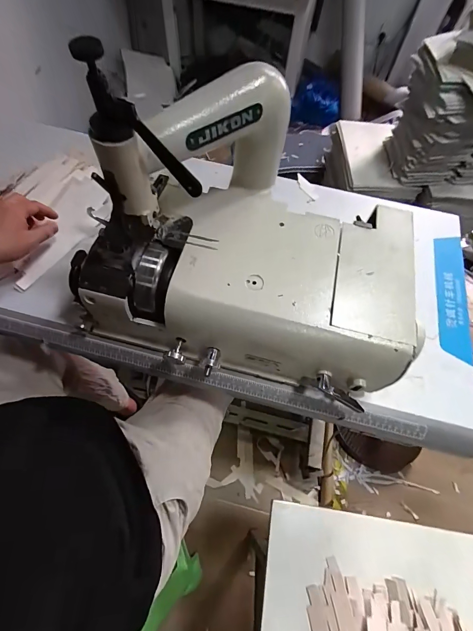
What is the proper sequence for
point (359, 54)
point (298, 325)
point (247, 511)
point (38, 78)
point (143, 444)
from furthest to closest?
1. point (359, 54)
2. point (247, 511)
3. point (38, 78)
4. point (143, 444)
5. point (298, 325)

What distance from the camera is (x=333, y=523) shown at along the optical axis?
23.03 inches

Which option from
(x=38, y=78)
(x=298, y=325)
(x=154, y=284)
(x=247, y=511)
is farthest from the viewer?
(x=247, y=511)

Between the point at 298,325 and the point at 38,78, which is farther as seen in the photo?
the point at 38,78

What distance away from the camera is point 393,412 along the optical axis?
0.48 meters

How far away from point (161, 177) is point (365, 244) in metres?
0.34

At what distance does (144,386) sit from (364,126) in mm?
1352

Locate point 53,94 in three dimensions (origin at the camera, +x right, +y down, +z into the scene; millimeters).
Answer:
(-357, -431, 585)

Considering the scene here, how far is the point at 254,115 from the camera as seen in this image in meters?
0.35

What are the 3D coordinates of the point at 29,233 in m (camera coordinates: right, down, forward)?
(-0.341, -0.134, 0.493)

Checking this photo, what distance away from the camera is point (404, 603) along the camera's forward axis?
0.53m

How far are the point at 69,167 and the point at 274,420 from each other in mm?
983

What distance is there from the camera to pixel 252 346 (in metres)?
0.44

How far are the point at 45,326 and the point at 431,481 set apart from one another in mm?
1313

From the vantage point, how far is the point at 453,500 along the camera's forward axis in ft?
3.50

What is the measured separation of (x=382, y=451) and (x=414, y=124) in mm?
1168

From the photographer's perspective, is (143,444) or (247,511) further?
(247,511)

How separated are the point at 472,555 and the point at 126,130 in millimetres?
891

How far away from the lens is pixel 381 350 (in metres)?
0.39

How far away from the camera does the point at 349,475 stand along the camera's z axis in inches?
42.47

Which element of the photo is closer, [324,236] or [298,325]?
[298,325]

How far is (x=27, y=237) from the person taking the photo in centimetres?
49.1

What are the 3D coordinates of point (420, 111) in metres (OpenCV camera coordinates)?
(0.625, -0.693, 1.019)
